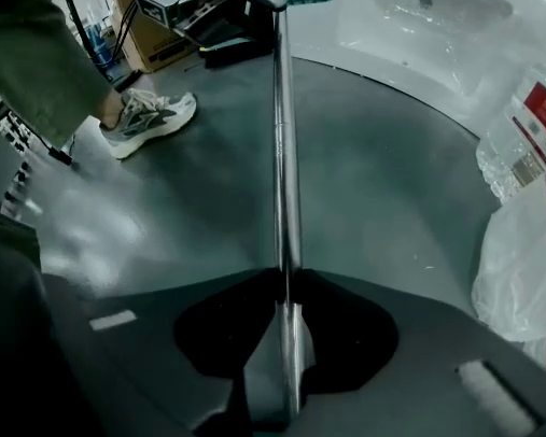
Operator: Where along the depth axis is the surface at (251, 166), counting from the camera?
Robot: Close to 26.4 cm.
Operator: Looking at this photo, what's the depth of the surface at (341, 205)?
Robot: It's about 22.4 cm away.
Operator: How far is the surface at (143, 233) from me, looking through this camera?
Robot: Approximately 24.7 cm.
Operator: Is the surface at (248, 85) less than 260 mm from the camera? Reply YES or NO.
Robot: NO
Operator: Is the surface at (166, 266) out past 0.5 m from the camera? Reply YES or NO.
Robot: NO
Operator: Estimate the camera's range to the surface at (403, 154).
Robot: Roughly 23.8 cm.
